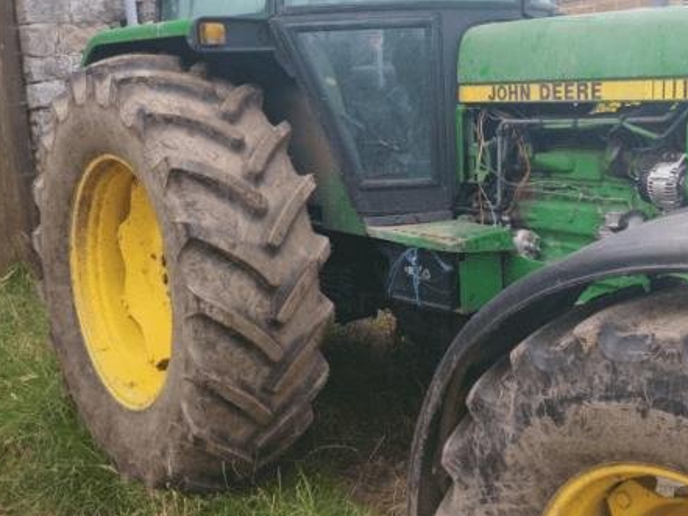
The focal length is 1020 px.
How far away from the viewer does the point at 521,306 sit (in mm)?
2072

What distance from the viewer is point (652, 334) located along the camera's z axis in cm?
178

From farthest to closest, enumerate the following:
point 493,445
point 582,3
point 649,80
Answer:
point 582,3
point 649,80
point 493,445

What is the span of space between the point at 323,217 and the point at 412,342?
107 cm

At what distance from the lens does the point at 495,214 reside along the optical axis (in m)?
3.21

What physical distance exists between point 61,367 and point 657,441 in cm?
255

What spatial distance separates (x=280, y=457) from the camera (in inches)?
125

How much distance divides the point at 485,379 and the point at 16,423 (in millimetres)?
2222

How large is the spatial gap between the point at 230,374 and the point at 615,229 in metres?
1.13

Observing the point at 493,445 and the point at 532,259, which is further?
the point at 532,259

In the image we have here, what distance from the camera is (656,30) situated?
266 cm

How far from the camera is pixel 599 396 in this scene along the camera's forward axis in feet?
6.01

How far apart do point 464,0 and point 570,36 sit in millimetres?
472

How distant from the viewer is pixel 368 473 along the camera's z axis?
3396 mm

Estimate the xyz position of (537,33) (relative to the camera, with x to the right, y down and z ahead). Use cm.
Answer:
(58, -67, 298)

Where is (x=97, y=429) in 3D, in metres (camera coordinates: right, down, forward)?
(-0.80, 0.56, 3.48)

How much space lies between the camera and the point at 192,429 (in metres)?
2.90

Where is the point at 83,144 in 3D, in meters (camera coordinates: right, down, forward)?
(-0.85, -0.38, 3.43)

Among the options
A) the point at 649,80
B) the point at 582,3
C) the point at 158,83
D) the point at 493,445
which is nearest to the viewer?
the point at 493,445

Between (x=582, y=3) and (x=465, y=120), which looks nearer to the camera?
(x=465, y=120)

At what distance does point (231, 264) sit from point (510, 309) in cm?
100

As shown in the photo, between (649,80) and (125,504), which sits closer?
(649,80)

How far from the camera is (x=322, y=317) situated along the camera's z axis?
9.49ft
